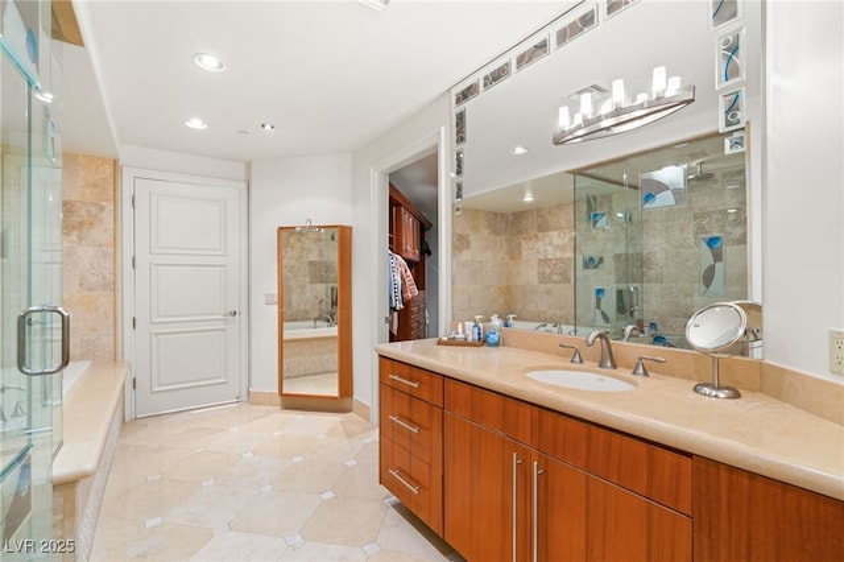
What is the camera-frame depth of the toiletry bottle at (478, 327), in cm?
227.9
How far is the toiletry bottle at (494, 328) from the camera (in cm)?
222.3
